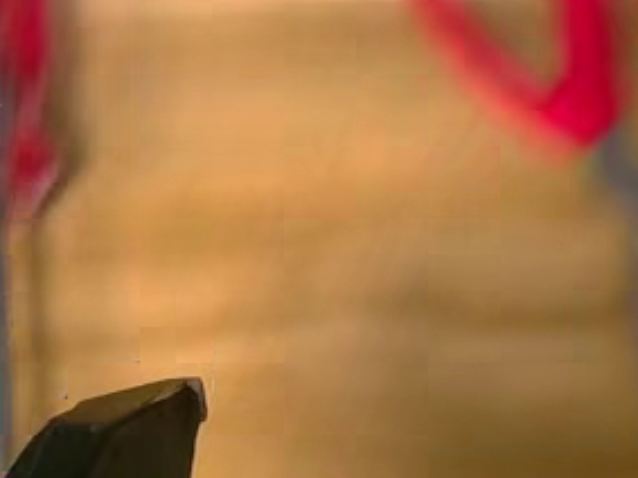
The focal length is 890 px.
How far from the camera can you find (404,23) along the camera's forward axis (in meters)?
0.180

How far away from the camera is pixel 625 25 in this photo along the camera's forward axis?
0.565ft

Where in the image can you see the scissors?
(634, 12)

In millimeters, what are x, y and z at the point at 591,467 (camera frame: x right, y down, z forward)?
(46, 39, 144)

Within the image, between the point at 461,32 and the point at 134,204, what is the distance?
0.071 metres

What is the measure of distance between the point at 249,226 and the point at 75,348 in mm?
39

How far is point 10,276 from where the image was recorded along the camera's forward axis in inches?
6.86

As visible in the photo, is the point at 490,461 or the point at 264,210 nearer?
the point at 490,461

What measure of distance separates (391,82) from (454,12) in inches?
0.77

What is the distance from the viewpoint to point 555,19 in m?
0.176

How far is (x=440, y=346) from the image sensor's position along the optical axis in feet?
0.512

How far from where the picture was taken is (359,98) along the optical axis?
0.578ft

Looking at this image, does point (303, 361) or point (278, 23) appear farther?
point (278, 23)

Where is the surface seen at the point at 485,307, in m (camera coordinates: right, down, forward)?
(0.030, 0.012, 0.157)

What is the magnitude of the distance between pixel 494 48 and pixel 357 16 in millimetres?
28

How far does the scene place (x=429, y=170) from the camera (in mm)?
169

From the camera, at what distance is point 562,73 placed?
0.172 metres
